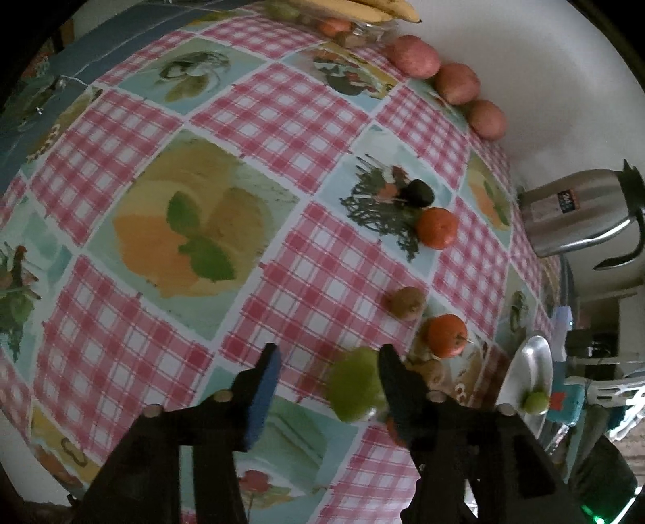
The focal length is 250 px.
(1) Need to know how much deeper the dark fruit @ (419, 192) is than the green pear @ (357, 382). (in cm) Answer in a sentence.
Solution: It's 6.0 centimeters deeper.
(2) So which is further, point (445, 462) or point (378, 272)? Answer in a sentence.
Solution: That's point (378, 272).
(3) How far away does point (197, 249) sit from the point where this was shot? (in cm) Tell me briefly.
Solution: Close to 13.9 centimeters.
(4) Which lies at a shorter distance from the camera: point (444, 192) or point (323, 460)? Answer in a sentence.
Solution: Point (323, 460) is in front.
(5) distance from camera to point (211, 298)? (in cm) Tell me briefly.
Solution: Looks like 13.9 centimeters.
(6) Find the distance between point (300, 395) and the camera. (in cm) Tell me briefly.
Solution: Looks like 15.1 centimeters.
